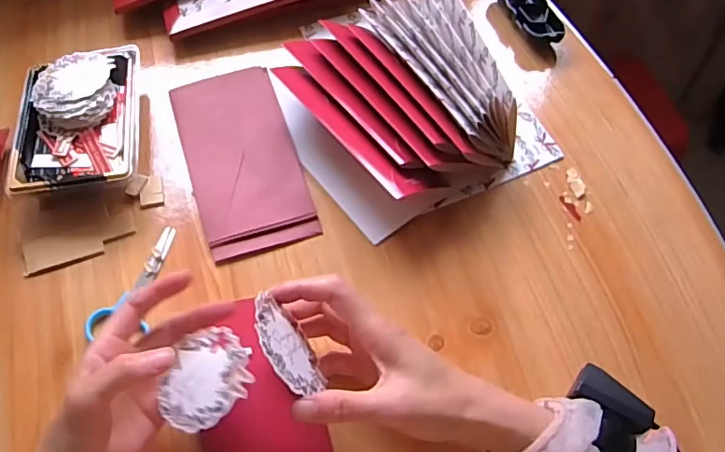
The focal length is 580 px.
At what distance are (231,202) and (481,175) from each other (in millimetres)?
223

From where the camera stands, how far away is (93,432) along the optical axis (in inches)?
11.40

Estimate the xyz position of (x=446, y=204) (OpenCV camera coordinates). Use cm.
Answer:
(7.4, -1.7, 50.1)

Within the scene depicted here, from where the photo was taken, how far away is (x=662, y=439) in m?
0.344

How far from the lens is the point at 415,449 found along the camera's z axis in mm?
390

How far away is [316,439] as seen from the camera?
15.28 inches

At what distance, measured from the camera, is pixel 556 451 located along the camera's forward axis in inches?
12.73

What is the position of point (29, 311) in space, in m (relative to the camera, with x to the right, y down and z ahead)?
(-0.267, 0.079, 0.411)

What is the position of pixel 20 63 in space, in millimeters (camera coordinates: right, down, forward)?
(-388, -184, 553)

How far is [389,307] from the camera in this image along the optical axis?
0.447 metres

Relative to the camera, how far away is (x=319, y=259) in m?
0.464

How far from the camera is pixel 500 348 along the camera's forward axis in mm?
438

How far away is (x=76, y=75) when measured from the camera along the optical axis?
0.489 meters
